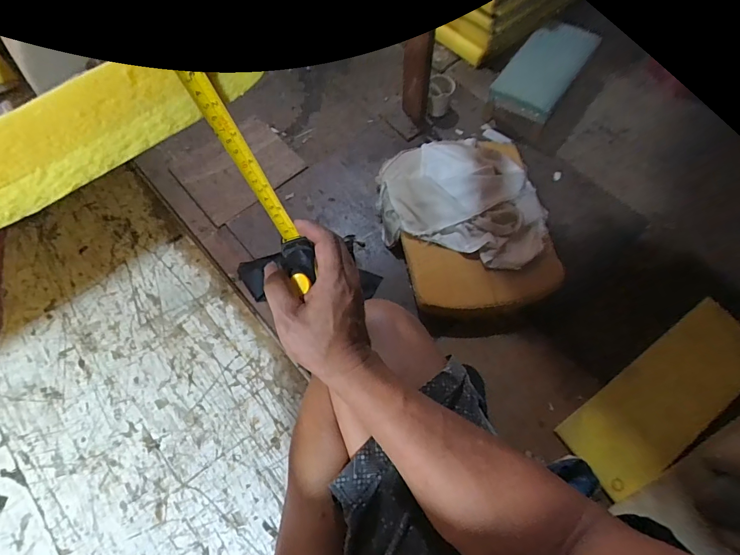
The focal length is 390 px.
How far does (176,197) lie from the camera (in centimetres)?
155.1

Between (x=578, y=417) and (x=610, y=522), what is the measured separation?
109.1 cm

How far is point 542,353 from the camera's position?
1.204 m

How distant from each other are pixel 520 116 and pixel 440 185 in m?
0.519

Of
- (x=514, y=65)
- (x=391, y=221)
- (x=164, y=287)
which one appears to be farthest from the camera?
(x=514, y=65)

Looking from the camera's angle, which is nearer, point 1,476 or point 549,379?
point 1,476

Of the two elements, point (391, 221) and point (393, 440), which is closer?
point (393, 440)

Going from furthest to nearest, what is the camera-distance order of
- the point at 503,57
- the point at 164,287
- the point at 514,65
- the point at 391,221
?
the point at 503,57 > the point at 514,65 > the point at 391,221 > the point at 164,287

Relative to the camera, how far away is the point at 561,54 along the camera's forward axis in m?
1.483

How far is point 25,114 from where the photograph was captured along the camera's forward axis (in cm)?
23.9

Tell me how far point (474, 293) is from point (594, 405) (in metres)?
0.501

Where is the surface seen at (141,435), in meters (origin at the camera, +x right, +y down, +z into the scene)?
(-0.315, 0.218, 0.538)

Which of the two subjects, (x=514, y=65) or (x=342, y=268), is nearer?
(x=342, y=268)

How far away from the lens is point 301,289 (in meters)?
0.353

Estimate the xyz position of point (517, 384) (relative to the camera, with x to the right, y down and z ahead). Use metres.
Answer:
(0.464, 0.336, 1.231)

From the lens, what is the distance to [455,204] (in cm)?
134.3

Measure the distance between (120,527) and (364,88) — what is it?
1741 millimetres

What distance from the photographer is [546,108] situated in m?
1.495

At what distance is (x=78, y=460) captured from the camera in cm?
53.1

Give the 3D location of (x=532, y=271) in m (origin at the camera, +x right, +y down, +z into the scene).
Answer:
(0.513, -0.020, 1.231)

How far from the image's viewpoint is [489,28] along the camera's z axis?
5.470 feet

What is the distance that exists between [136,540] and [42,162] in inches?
18.89

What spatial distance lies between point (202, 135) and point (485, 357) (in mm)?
1406
